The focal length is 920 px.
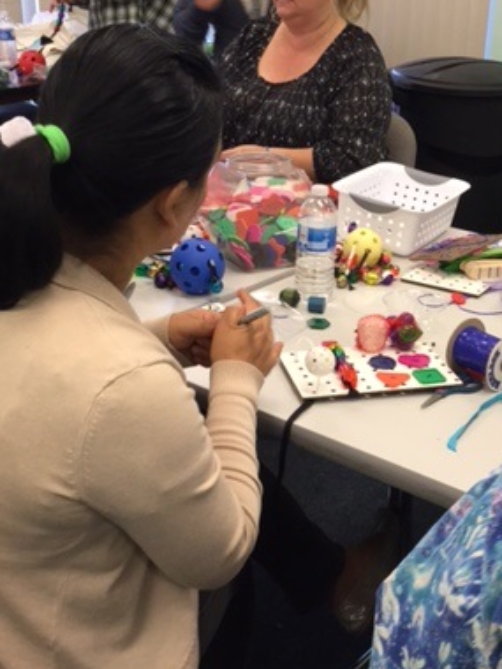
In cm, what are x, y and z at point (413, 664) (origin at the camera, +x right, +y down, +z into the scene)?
(12, 25, 69)

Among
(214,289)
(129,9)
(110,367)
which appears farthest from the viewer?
(129,9)

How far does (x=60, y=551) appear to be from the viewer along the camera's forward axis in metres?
0.91

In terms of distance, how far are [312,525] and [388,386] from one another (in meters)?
0.44

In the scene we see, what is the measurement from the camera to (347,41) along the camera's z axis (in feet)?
7.85

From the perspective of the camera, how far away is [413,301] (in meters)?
1.65

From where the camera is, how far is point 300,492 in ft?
7.76

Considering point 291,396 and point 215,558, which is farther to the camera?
point 291,396

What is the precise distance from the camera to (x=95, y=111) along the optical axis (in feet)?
3.03

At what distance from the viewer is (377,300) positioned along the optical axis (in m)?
1.66

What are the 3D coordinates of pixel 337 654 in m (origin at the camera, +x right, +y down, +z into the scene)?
(0.18, 0.65, 1.85)

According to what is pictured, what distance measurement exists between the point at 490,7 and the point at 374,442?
3.25m

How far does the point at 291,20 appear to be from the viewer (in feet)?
7.85

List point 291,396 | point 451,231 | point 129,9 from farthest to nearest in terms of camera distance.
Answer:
1. point 129,9
2. point 451,231
3. point 291,396

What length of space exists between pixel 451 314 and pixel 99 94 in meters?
0.86

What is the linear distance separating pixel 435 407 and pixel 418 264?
1.97 ft

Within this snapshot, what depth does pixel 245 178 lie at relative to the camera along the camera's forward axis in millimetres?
2002

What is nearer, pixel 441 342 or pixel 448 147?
pixel 441 342

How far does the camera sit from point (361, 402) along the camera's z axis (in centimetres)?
130

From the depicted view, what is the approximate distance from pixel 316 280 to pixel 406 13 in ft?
9.44

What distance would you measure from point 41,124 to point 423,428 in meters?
0.62

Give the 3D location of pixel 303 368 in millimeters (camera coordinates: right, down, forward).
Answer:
(79, 52, 1372)
